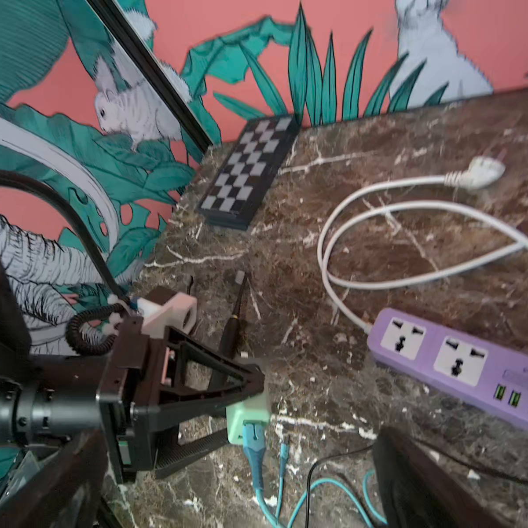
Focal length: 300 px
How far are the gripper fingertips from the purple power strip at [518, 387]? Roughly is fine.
Approx. 11 inches.
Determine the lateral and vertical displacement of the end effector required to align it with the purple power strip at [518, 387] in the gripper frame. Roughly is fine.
Right: 9 inches, then down: 4 inches.
